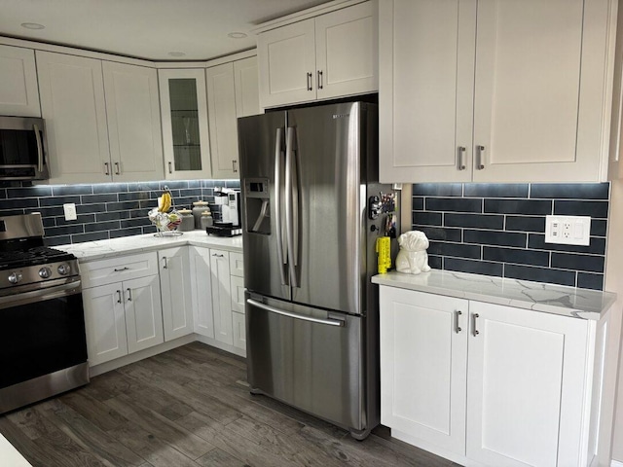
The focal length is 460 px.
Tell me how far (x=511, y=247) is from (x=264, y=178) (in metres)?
1.40

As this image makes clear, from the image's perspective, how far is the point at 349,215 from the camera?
90.8 inches

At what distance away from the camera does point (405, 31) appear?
2.22 metres

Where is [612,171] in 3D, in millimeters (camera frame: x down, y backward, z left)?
(-251, -1855, -1226)

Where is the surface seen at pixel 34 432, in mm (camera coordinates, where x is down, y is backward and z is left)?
(1162, -2662, 1616)

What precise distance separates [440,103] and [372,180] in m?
0.49

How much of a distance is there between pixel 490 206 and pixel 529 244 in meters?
0.27

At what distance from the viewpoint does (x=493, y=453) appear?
6.88 ft

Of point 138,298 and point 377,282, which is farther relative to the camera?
point 138,298

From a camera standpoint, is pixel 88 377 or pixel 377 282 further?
pixel 88 377

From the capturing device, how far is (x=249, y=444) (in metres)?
2.49

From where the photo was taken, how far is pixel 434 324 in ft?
7.24

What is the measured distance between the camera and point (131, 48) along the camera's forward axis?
3.49m

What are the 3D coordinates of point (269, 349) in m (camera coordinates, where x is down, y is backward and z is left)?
(0.72, -2.81, 0.26)

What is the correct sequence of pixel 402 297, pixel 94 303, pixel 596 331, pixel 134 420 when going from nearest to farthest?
pixel 596 331, pixel 402 297, pixel 134 420, pixel 94 303

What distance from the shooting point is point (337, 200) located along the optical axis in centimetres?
235

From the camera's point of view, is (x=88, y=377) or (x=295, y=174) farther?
(x=88, y=377)

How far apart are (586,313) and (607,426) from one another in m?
0.79

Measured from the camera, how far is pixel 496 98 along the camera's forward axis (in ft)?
6.48

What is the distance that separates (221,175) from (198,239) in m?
0.62

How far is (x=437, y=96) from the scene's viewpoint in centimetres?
215

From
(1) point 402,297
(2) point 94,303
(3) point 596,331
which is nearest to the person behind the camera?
(3) point 596,331

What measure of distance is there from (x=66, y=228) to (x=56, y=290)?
83 centimetres
